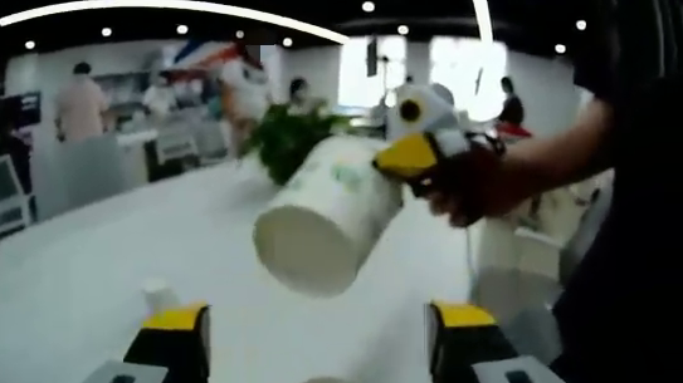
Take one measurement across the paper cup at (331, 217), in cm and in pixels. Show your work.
Actual span ≈ 7.9 cm
Edges: (280, 281), (373, 167)
Apparent span = √((373 - 280)² + (281 - 167)²) = 147 px
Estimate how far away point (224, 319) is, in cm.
39.4
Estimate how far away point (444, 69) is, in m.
4.24
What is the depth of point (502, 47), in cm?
339.4
